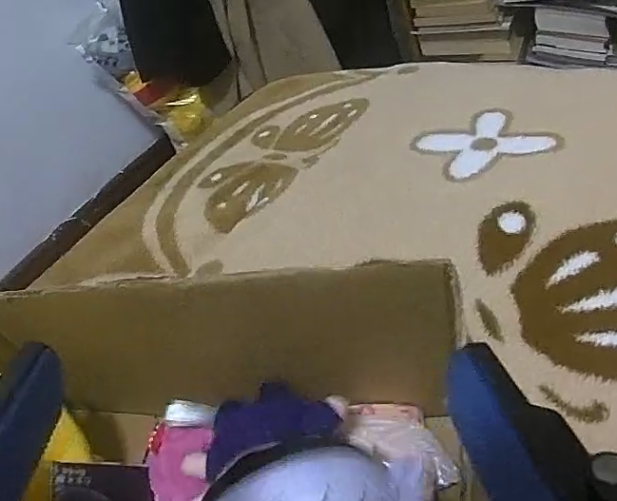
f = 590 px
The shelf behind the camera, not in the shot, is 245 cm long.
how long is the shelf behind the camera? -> 245 cm
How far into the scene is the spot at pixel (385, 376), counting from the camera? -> Its depth is about 25.3 cm.
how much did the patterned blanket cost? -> can't tell from the photo
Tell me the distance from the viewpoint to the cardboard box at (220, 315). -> Approximately 24.0 cm.
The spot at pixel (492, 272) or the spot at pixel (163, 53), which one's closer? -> Going with the spot at pixel (492, 272).
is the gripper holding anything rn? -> doesn't look like it, jaws are open
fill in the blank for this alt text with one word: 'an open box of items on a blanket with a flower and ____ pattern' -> butterfly
